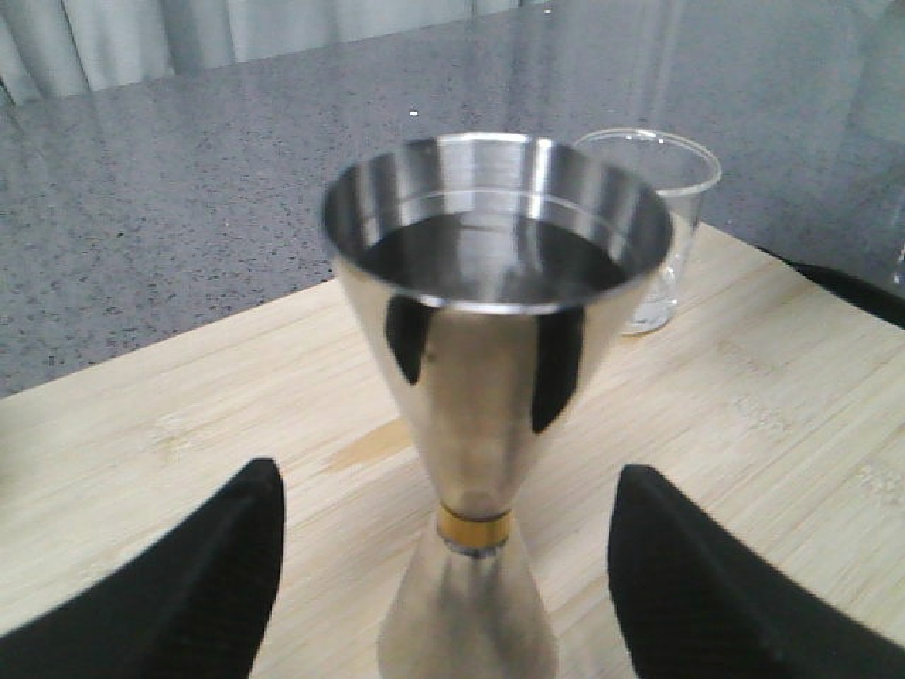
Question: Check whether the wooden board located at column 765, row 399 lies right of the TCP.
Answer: yes

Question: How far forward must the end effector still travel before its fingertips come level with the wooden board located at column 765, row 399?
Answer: 10.7 cm

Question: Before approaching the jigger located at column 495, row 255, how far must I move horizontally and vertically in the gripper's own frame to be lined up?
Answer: 0.7 cm to the right, then 4.0 cm up

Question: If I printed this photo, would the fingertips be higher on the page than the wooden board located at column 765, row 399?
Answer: no

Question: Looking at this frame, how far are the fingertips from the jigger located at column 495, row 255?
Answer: 4.3 cm

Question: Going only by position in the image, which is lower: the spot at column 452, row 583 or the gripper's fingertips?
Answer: the spot at column 452, row 583

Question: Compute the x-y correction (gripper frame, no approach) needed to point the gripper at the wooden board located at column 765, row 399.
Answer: 10.4 cm to the right, then 3.6 cm down

